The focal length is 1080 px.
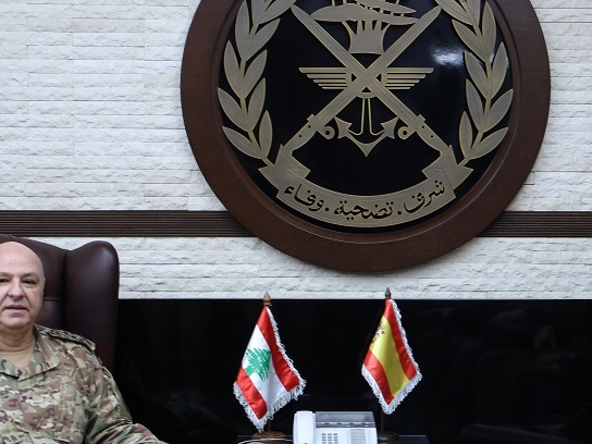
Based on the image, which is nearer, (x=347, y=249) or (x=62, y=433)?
(x=62, y=433)

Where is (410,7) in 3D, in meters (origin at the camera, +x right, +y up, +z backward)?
(0.38, 0.71, -3.63)

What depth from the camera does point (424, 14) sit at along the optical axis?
3.62 metres

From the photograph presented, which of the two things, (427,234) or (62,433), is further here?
(427,234)

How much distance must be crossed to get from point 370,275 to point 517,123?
0.70 metres

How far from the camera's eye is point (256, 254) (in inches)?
144

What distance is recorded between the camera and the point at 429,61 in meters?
3.63

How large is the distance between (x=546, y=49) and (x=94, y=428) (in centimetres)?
192

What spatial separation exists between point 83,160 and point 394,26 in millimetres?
1128

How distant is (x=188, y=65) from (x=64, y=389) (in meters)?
1.16

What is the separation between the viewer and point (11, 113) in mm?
3685

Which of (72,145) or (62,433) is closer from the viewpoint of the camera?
(62,433)

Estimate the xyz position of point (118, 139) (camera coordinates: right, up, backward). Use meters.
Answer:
(-0.59, 0.27, -3.68)

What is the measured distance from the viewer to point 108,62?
12.1 feet

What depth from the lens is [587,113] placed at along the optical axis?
12.1 ft

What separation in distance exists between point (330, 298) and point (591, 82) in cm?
115

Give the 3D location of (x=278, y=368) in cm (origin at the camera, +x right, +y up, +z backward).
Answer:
(-6, -46, -337)

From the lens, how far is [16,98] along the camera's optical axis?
3.69m

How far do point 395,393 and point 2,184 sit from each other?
1.48 meters

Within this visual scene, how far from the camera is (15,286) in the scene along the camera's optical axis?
10.0ft

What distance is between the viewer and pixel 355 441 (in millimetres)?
3136
